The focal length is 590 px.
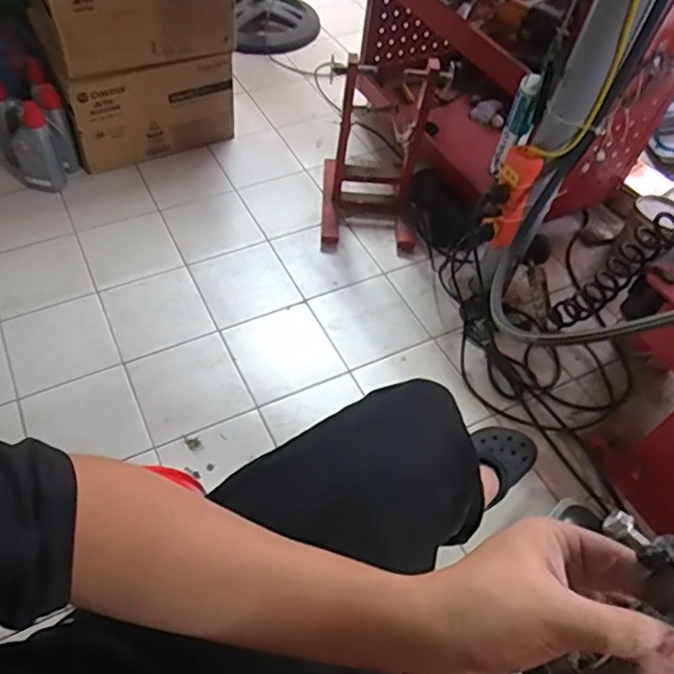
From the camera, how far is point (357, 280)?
1368mm

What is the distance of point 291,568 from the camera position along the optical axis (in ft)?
0.989

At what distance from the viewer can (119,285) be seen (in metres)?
1.290

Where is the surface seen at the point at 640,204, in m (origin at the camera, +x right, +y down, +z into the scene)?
(0.696, -0.306, 1.410)

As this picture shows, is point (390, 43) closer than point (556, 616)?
No

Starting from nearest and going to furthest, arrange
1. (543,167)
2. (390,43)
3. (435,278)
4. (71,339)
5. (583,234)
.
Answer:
1. (543,167)
2. (71,339)
3. (435,278)
4. (583,234)
5. (390,43)

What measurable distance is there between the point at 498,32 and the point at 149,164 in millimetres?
937

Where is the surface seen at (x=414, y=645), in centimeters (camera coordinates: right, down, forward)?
(3.5, 14.1, 27.8)

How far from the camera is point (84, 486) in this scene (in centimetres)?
32.0

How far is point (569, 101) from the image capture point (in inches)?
38.79

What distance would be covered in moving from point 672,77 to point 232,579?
4.515 feet

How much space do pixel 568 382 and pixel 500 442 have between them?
264 mm

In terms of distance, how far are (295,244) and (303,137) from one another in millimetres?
430

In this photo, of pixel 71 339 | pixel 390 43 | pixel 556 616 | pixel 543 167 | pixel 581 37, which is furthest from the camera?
pixel 390 43

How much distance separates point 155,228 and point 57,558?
48.59 inches

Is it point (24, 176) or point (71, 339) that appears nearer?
point (71, 339)

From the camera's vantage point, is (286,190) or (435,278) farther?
(286,190)

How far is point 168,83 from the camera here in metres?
1.427

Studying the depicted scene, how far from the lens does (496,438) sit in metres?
1.081

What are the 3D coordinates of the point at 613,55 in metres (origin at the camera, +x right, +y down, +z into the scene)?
(0.410, -0.421, 0.903)

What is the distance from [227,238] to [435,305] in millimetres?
516

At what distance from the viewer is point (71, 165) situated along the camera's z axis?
59.78 inches

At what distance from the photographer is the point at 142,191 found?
1.508 meters
